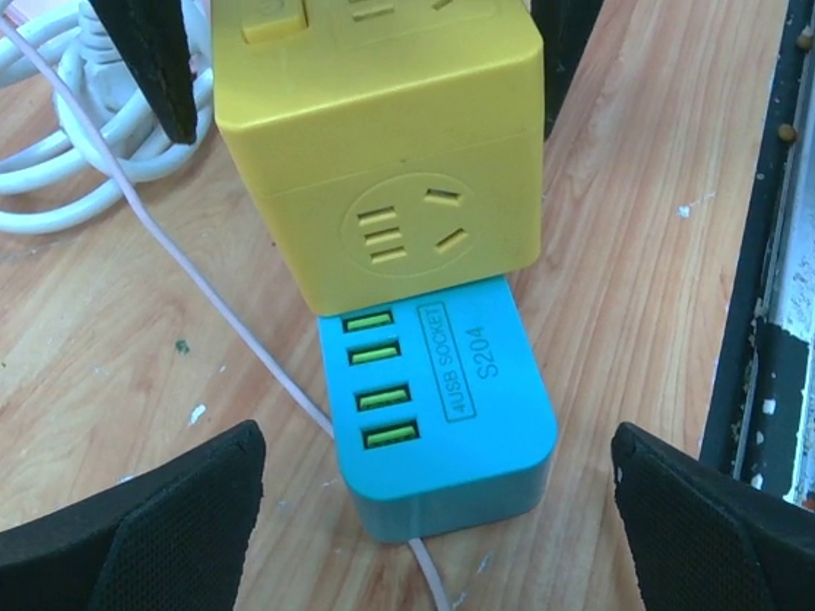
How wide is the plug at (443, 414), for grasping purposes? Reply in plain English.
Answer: 1.9 in, roughly.
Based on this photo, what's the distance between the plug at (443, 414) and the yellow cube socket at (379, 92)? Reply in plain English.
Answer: Estimated: 2.7 in.
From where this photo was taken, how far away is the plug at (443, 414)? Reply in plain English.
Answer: Roughly 5.5 in.
